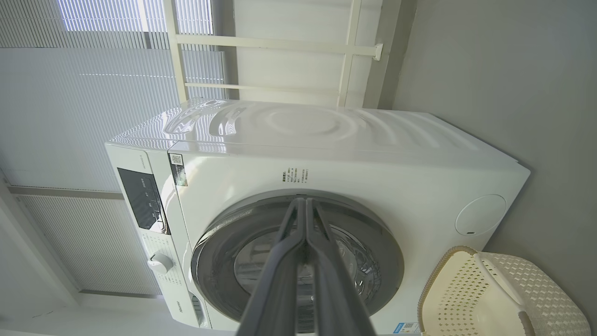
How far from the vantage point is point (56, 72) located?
3.724ft

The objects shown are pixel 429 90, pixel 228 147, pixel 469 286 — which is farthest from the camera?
pixel 429 90

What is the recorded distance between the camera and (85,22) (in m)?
1.041

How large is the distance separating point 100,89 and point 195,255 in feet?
4.266

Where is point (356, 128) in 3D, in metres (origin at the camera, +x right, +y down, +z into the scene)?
(0.124, -0.083, 0.490)

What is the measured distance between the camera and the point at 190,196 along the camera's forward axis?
1.364 ft

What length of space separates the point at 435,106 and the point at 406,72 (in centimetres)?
29.9

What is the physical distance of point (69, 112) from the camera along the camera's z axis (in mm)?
1238

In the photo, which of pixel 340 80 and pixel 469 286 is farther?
pixel 340 80

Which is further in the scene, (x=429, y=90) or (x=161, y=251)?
(x=429, y=90)

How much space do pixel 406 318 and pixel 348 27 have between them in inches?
44.63

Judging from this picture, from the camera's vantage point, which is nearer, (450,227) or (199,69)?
(450,227)

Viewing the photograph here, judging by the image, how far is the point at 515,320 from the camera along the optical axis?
44.8cm

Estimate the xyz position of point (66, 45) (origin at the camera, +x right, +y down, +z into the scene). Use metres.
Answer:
(-1.167, -0.611, 1.082)

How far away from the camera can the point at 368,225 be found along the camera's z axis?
0.410 metres

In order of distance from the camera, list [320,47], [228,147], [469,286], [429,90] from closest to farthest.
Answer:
[228,147] < [469,286] < [429,90] < [320,47]

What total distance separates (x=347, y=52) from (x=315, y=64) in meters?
0.152

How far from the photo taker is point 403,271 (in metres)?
0.485

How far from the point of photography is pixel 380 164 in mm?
394

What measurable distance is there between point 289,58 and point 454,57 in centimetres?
67.1

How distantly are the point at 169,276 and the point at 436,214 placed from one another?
0.617 metres

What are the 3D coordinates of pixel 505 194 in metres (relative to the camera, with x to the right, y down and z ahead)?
(0.404, 0.054, 0.433)

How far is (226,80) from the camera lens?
43.35 inches
